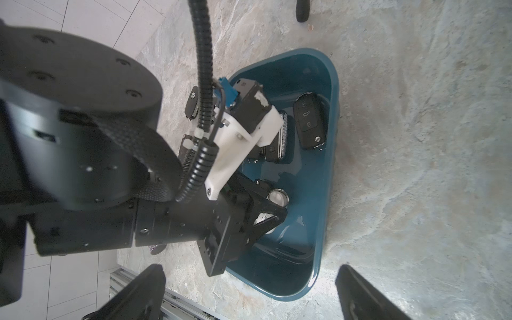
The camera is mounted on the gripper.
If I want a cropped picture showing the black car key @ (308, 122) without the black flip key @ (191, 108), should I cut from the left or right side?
left
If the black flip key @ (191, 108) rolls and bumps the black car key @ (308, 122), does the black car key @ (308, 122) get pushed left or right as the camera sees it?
right
